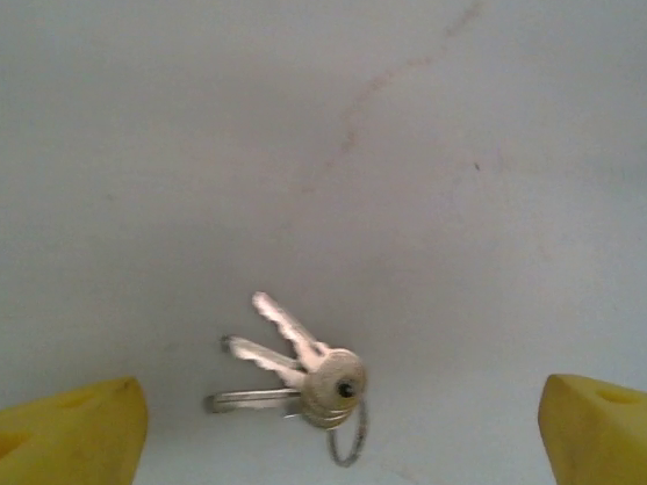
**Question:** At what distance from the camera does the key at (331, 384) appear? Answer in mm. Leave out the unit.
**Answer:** 126

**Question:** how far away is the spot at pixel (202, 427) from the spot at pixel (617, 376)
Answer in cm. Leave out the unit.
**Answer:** 14.0

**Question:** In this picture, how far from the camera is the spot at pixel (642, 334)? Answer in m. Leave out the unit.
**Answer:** 0.163

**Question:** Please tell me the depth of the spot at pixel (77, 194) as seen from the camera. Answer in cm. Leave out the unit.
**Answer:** 10.9

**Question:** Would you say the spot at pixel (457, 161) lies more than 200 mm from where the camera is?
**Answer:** no

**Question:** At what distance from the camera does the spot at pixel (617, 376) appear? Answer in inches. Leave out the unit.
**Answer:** 6.2

